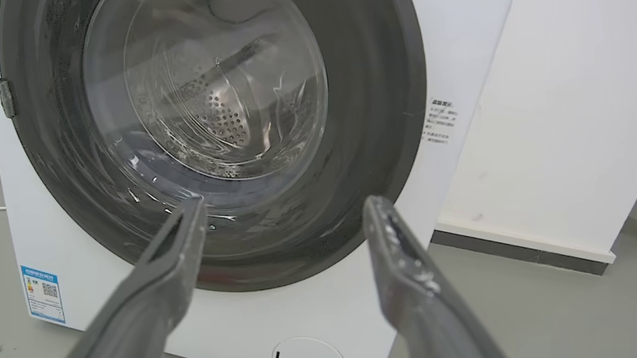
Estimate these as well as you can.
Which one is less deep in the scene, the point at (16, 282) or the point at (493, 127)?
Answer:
point at (16, 282)
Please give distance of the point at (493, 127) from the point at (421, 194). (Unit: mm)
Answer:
643
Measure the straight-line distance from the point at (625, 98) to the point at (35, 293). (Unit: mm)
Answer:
1294
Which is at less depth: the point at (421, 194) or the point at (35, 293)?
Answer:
point at (421, 194)
